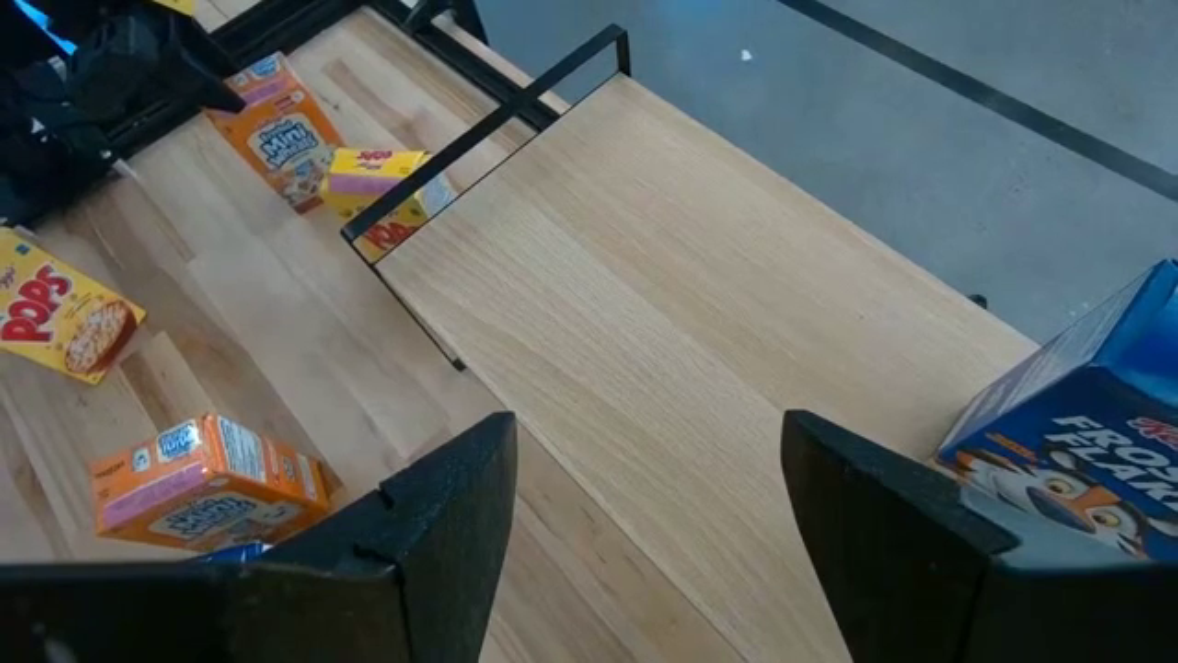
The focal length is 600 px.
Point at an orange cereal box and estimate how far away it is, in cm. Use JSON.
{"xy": [280, 131], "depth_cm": 48.2}
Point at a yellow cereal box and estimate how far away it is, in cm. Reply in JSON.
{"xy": [67, 321], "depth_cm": 46.3}
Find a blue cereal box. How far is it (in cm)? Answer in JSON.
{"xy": [1061, 442], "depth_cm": 17.9}
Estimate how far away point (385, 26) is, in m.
0.661
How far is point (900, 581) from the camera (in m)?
0.070
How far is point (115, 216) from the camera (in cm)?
58.0
